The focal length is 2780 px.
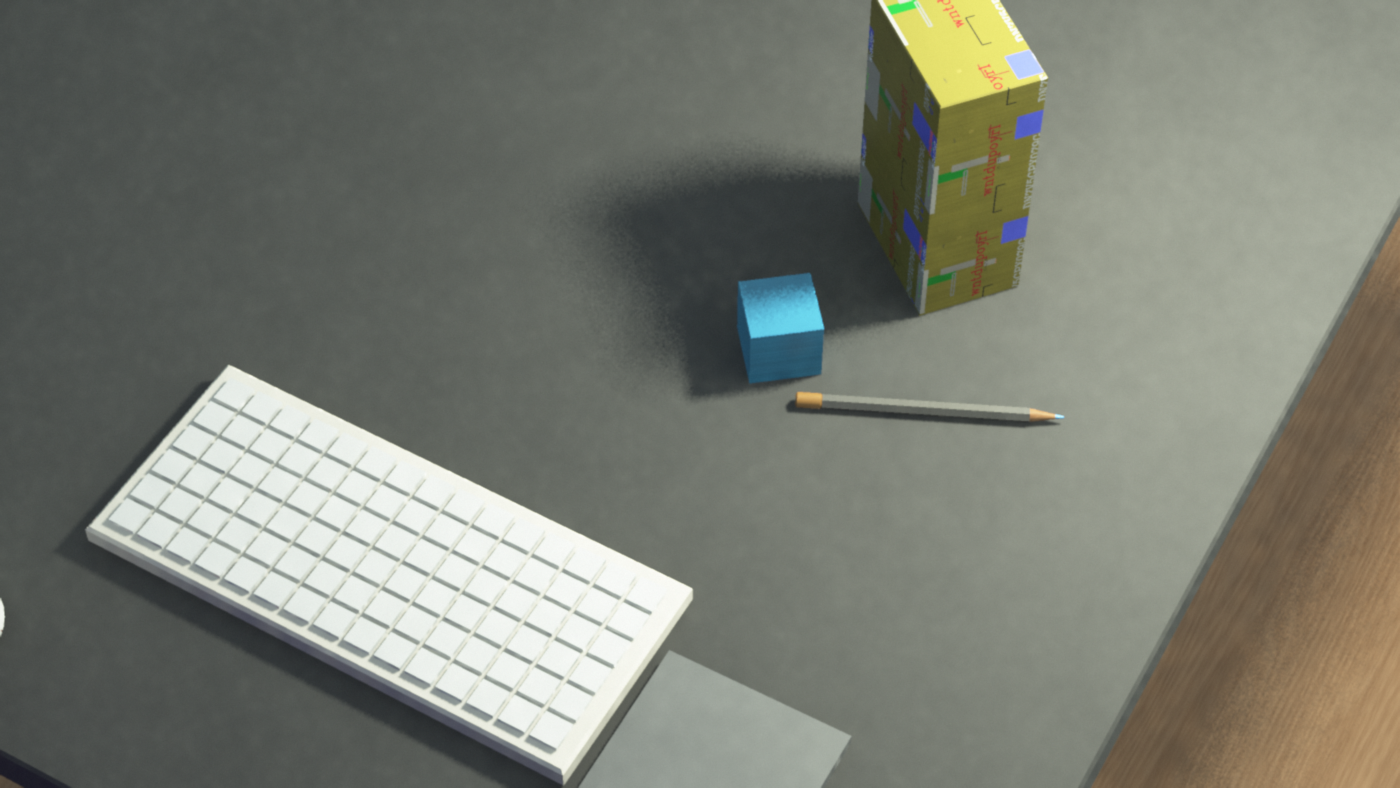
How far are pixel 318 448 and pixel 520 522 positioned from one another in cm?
12.3

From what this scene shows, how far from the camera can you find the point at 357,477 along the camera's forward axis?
150.8 cm

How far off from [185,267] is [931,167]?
0.44 metres

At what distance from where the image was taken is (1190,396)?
1563mm

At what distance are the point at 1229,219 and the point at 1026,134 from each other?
19.8cm

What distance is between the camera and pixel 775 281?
5.119 ft

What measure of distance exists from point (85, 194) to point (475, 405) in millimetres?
287

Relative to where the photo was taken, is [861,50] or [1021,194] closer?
[1021,194]

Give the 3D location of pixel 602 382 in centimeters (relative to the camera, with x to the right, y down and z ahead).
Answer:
(-5.5, -0.6, 156.9)

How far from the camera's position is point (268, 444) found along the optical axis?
1521mm

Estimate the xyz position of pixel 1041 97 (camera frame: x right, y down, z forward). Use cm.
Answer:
(18.2, -15.8, 148.5)

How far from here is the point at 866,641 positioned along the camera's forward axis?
1.46 m

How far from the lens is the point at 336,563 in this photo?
147.5cm

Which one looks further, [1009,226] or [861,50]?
[861,50]

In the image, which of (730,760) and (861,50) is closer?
(730,760)

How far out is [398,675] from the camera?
143.5 centimetres

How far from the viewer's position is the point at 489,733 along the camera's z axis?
4.640ft
